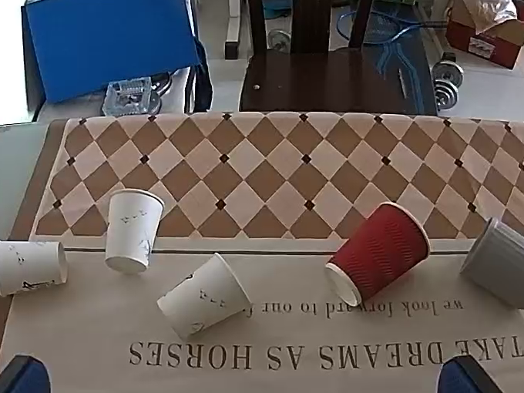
est. distance the white paper cup seen at 136,210 to the red cup seen at 389,242: 31 centimetres.
the white paper cup seen at 136,210 longest visible dimension: 10 centimetres.
distance camera to the white paper cup seen at 136,210: 59 centimetres.
the white paper cup seen at 136,210 physical width: 6 centimetres.
